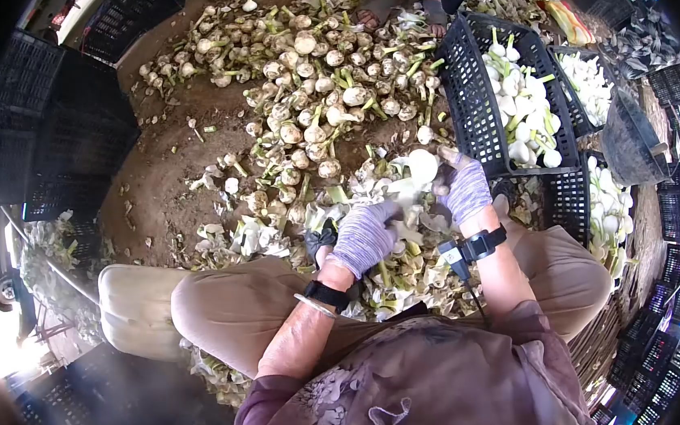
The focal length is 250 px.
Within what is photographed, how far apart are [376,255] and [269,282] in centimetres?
17.1

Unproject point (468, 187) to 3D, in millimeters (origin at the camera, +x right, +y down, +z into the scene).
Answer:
(179, -36, 312)

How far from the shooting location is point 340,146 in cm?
66.9

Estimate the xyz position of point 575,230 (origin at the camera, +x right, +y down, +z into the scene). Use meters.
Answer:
(0.710, 0.051, 0.493)

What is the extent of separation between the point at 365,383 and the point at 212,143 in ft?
2.43

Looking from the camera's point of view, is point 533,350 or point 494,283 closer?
point 533,350

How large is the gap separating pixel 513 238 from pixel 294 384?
539 mm

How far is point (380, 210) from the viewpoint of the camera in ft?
1.07

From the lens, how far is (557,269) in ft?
1.02

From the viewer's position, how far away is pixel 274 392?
23.2cm

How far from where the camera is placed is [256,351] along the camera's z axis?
292 millimetres

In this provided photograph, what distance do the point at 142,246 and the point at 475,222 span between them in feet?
3.32

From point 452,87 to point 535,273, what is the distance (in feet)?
1.80

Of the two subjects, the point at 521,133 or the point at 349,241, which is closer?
the point at 349,241

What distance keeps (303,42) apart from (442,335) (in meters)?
0.69

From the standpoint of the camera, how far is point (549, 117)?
1.449ft

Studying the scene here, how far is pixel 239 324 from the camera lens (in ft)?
0.92

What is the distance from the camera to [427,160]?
0.34m

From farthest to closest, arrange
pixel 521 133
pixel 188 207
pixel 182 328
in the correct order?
pixel 188 207, pixel 521 133, pixel 182 328

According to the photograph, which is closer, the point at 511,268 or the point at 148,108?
the point at 511,268

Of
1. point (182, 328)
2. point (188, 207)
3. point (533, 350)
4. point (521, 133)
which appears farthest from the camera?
point (188, 207)

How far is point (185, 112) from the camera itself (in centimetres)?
68.3

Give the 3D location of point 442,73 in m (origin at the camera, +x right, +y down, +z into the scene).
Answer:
(0.315, -0.432, 0.632)
